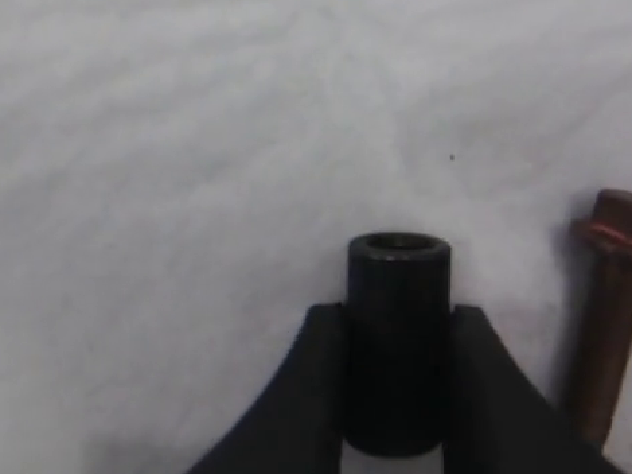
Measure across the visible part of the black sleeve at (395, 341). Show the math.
True span ~ 3.5 cm
Opposite edges: (393, 457), (397, 232)
Apparent span = sqrt((397 - 393)**2 + (457 - 232)**2) = 225 px
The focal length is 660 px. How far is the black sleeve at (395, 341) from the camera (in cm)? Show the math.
Distance = focal length * true span / apparent span = 660 * 3.5 / 225 = 10.3 cm
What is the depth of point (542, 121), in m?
0.119
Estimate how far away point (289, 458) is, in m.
0.068
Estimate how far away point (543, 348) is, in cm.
12.3
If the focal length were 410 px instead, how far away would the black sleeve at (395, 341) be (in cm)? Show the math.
Distance = focal length * true span / apparent span = 410 * 3.5 / 225 = 6.4 cm
